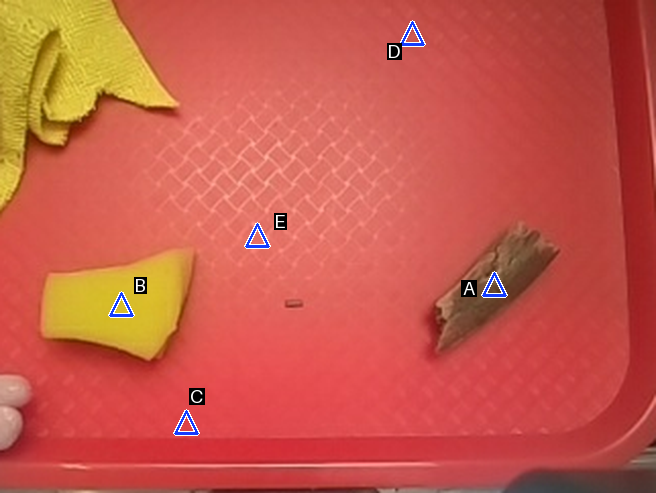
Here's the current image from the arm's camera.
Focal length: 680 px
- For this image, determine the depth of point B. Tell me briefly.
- Around 26.1 centimeters.
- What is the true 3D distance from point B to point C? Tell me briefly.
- Best guess: 5.6 centimeters.
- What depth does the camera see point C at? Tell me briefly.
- 26.8 centimeters or so.
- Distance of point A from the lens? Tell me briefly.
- Roughly 28.8 centimeters.
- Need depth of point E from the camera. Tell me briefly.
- 28.4 centimeters from the camera.
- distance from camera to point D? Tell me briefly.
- Approximately 30.8 centimeters.
